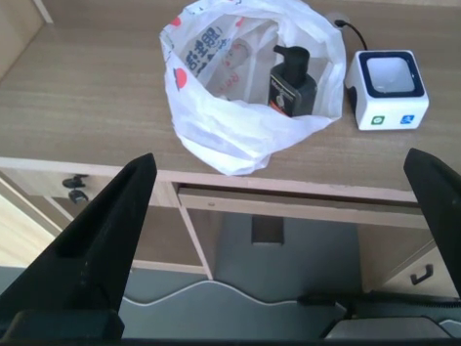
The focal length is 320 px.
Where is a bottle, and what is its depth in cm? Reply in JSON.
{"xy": [293, 83], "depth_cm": 40.8}
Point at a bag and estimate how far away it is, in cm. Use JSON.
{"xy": [220, 39], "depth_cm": 55.0}
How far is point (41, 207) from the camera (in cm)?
66.8
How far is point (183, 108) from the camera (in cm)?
42.1
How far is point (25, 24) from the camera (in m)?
0.584
